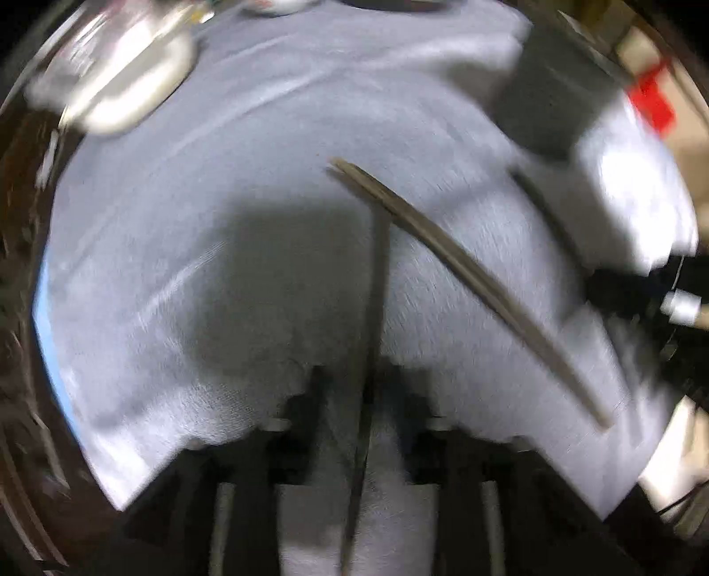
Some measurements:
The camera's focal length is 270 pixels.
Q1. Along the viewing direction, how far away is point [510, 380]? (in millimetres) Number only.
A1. 118

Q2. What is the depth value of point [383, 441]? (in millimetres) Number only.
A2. 118

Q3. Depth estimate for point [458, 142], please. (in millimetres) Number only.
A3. 135

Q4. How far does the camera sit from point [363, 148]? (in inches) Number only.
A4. 5.4

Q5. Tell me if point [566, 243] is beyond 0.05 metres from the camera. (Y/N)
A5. Y.

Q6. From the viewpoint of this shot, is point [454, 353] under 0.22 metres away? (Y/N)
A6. Y.

